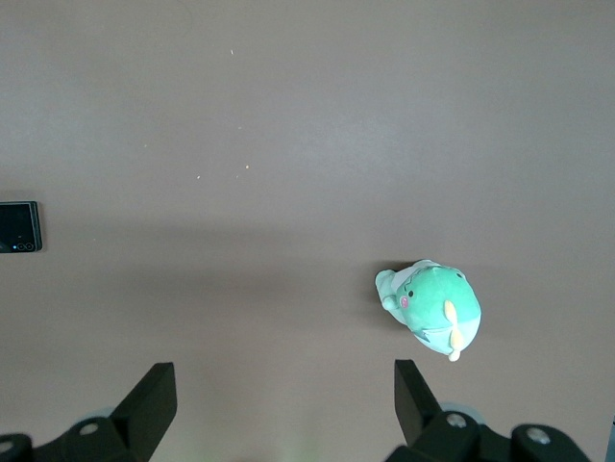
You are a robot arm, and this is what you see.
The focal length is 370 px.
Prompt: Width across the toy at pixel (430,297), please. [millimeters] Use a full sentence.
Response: Width-wise, the toy at pixel (430,297) comes in at 139 millimeters.

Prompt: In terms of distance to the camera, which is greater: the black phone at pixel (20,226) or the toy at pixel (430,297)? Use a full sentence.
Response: In terms of distance to the camera, between the black phone at pixel (20,226) and the toy at pixel (430,297) the larger belongs to the black phone.

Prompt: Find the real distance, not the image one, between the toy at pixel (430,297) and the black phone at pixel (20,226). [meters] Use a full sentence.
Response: As the crow flies, the toy at pixel (430,297) to the black phone at pixel (20,226) is 0.643 meters.

